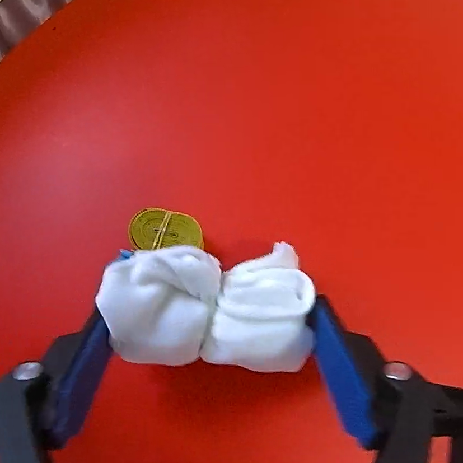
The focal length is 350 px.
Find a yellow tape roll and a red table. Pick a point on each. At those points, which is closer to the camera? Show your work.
Yellow tape roll: at (165, 229), depth ~ 13.2 cm
Red table: at (323, 79), depth ~ 16.4 cm
Compare the depths: 13.2 < 16.4
Closer to the camera: yellow tape roll
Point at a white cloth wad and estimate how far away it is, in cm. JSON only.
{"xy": [204, 313], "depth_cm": 9.6}
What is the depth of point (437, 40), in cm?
16.8
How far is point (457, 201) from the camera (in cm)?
13.3
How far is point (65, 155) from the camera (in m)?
0.167
